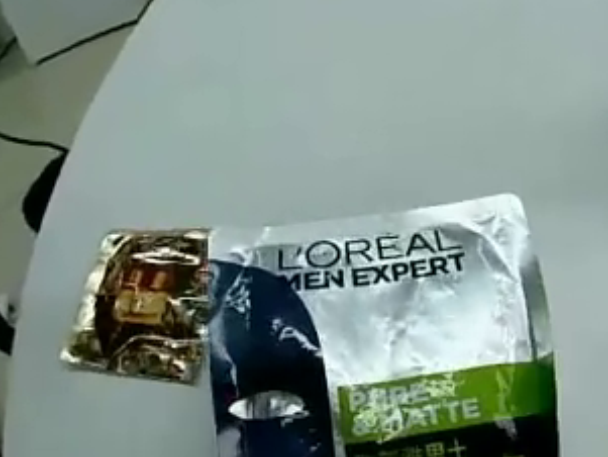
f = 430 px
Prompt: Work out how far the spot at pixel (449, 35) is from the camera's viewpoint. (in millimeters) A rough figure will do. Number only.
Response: 233

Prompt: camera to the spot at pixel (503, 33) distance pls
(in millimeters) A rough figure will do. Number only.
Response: 231

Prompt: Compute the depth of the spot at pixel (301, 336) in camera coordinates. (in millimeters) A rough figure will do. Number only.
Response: 132

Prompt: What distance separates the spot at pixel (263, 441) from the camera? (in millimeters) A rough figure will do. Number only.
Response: 116

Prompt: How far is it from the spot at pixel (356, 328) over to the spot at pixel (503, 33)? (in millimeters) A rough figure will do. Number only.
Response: 215

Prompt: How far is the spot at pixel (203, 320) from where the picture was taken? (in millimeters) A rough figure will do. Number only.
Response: 147

